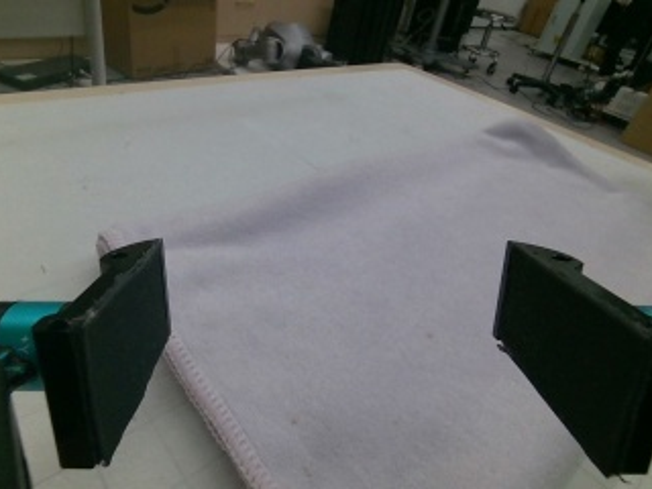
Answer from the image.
How far into the scene is the surface at (561, 269), counting from the camera?
About 8.7 cm
how far between the surface at (606, 390) and the surface at (565, 41)
About 402.0 cm
Depth to the surface at (606, 390), please.
About 7.2 cm
depth check: the surface at (565, 41) beyond the surface at (553, 43)? (yes/no)
No
dist the surface at (553, 43) to the surface at (561, 269)?
About 470.1 cm
Out of the surface at (632, 272) and the surface at (335, 463), which one is the farther away?
The surface at (632, 272)
the depth at the surface at (524, 27)?
About 448.1 cm
how far between the surface at (632, 272) and the surface at (335, 463)
About 24.6 cm
